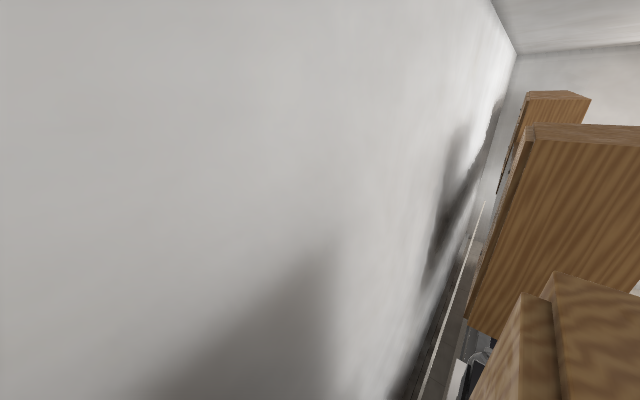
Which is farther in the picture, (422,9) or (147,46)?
(422,9)

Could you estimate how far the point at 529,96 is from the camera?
1.93m

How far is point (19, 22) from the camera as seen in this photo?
83mm

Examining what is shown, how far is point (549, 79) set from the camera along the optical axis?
8.607ft

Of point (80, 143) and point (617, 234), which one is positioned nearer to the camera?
point (80, 143)

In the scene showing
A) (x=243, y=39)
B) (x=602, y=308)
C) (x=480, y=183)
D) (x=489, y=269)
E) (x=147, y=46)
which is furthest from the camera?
(x=480, y=183)

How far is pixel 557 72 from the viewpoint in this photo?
2567 millimetres

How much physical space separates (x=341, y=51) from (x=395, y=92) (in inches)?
6.01

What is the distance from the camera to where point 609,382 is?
129mm

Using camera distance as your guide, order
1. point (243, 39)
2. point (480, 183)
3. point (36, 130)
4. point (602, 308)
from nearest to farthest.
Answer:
point (36, 130) → point (243, 39) → point (602, 308) → point (480, 183)

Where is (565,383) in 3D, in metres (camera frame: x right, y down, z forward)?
(0.142, 0.106, 0.133)

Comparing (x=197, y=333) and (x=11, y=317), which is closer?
(x=11, y=317)

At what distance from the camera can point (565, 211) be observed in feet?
2.09

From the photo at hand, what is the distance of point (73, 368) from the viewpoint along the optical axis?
0.12 metres

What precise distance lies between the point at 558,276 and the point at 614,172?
63.3 centimetres

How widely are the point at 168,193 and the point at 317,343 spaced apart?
32.1cm

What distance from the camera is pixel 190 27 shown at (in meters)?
0.12

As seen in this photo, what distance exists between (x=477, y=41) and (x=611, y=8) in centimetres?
68.4

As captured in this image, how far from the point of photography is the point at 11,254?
0.10 metres

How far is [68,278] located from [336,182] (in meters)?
0.23

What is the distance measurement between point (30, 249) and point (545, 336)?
301 mm

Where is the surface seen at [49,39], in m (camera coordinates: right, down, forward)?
(-0.105, -0.062, 0.089)

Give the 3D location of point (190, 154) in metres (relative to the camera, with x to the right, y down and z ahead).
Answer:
(-0.079, -0.028, 0.140)
